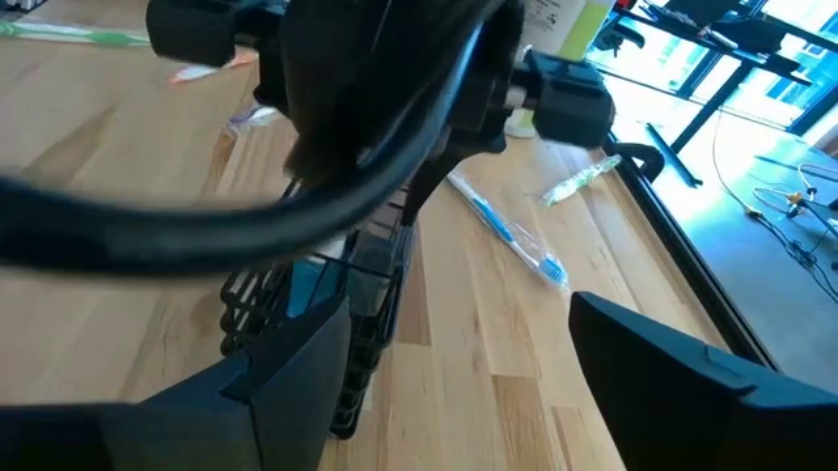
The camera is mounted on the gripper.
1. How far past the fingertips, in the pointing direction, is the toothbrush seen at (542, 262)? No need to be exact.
26 centimeters
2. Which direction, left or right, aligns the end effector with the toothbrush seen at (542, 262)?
right
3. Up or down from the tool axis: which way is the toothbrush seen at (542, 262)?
down
